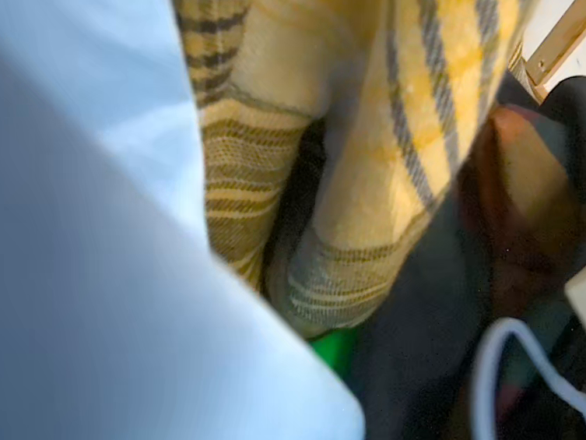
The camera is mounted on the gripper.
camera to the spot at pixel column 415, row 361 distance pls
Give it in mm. Somewhere near 211 millimeters.
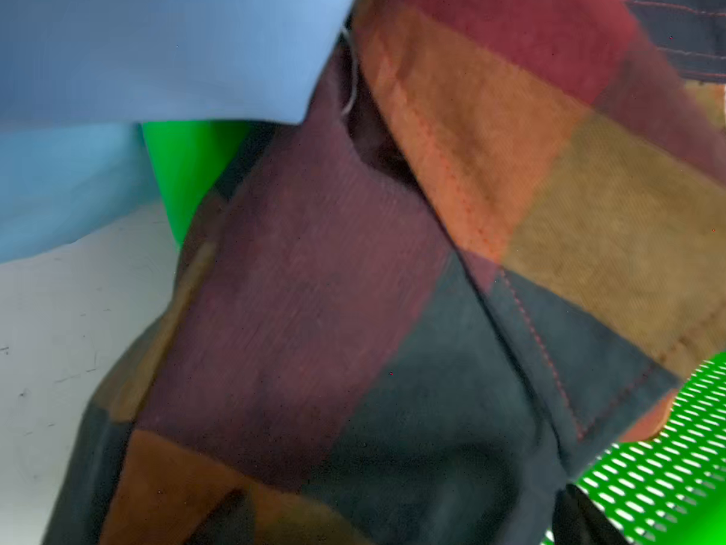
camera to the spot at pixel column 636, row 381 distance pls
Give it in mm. Somewhere near 87 millimeters.
